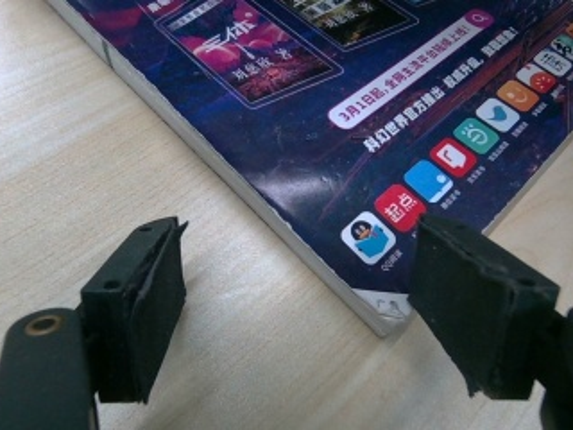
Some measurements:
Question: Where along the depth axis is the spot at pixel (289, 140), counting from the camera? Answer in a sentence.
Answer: The image puts the spot at pixel (289, 140) at a depth of 12.6 cm.

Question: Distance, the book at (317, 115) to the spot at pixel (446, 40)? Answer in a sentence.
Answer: As the crow flies, the book at (317, 115) to the spot at pixel (446, 40) is 7.1 cm.

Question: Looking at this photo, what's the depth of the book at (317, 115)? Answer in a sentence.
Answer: In camera coordinates, the book at (317, 115) has a depth of 13.3 cm.

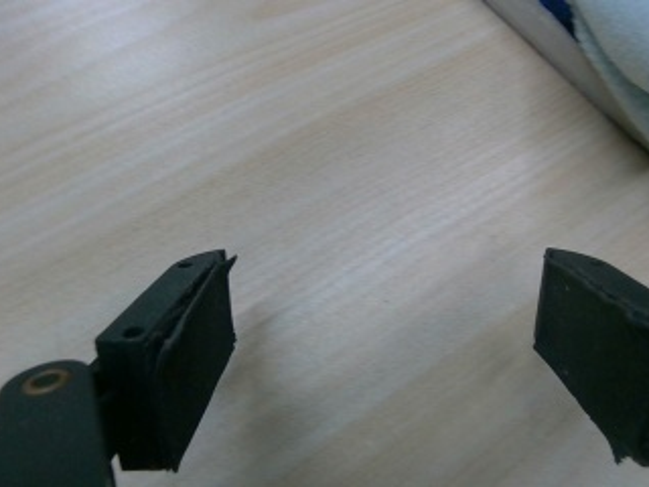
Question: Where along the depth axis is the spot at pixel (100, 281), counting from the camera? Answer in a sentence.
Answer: The image puts the spot at pixel (100, 281) at a depth of 12.2 cm.

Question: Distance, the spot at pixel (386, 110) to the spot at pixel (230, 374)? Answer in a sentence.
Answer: As the crow flies, the spot at pixel (386, 110) to the spot at pixel (230, 374) is 9.3 cm.

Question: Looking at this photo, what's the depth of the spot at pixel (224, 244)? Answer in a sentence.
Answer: In camera coordinates, the spot at pixel (224, 244) has a depth of 12.6 cm.

